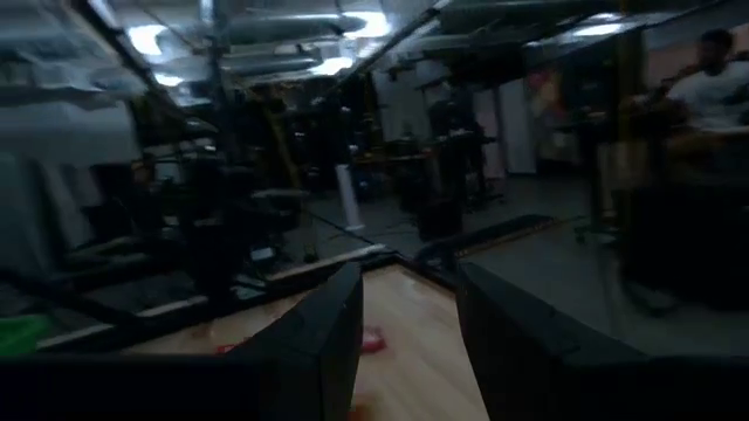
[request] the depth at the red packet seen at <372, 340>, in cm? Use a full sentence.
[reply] From where the picture was taken, the red packet seen at <372, 340> is about 51.9 centimetres away.
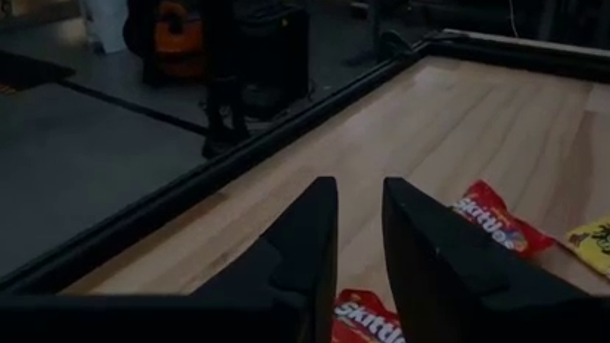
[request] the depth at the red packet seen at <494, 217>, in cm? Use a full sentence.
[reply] From where the picture was taken, the red packet seen at <494, 217> is about 35.3 centimetres away.
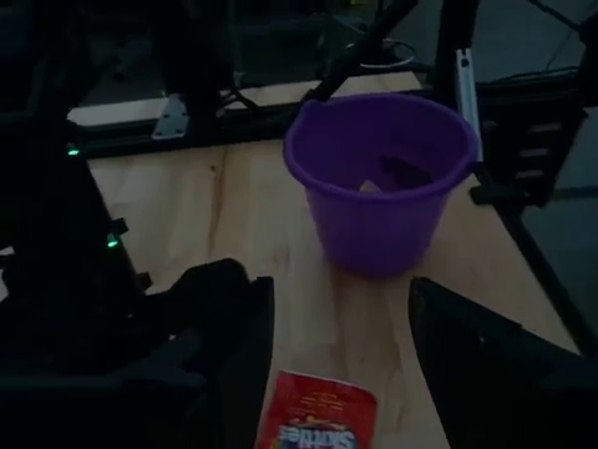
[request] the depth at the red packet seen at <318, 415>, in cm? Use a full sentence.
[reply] From where the picture was taken, the red packet seen at <318, 415> is about 30.5 centimetres away.
